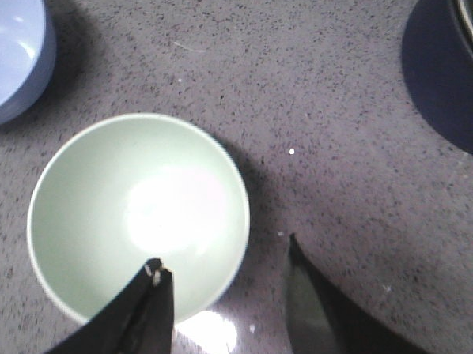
- Which side would I find the blue bowl near [11, 40] on relative to my fingers, left or right?
- left
- I want to point straight at the blue bowl near [11, 40]. In my camera view, up or down?
- up
- How far ahead, along the approach direction, is the blue bowl near [11, 40] from the gripper fingers? Roughly is fine.
- 0.24 meters
